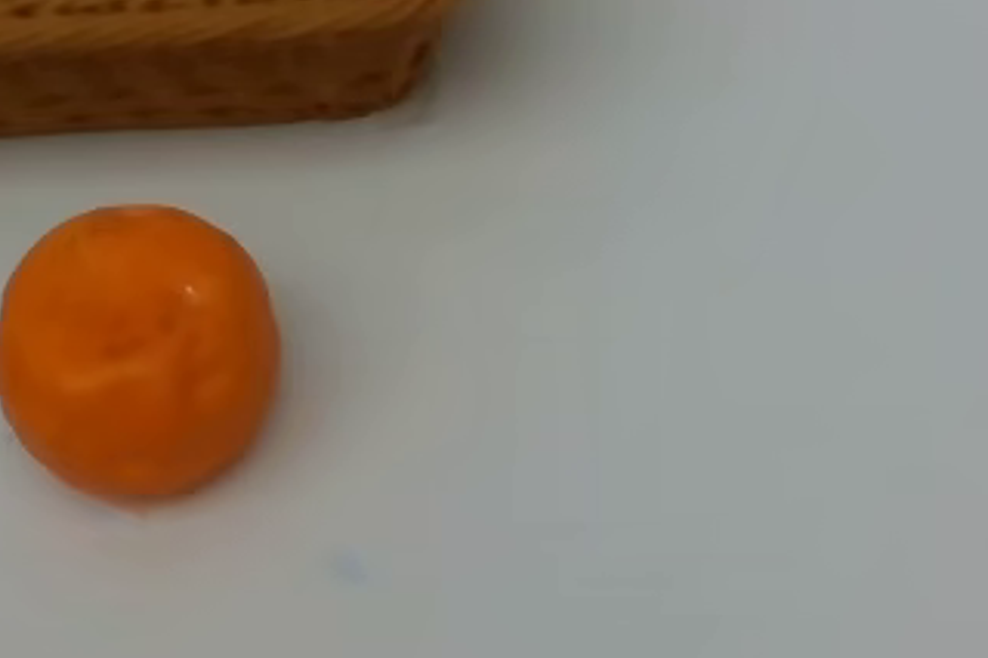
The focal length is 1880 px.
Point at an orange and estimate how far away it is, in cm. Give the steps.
Position in the image: (134, 350)
Endpoints: (135, 205), (135, 498)
Apparent span = 498 − 205 = 293 px
Physical span ≈ 7.4 cm
Distance from the camera = focal length × physical span ÷ apparent span = 1880 × 7.4 ÷ 293 = 47.5 cm
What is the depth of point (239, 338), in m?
0.456
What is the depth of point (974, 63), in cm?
54.5
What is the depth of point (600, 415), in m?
0.475
